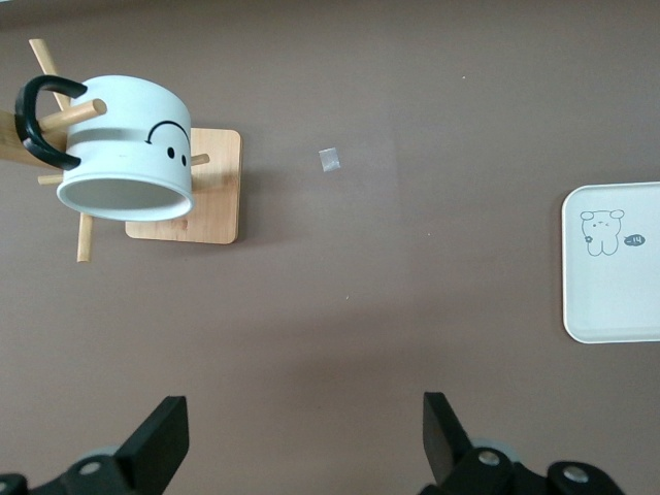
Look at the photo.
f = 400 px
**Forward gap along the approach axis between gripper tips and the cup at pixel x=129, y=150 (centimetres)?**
Approximately 12.2 cm

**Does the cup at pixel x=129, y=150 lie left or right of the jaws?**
Left

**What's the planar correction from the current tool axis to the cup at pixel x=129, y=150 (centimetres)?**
Left by 13.1 cm; up by 12.3 cm

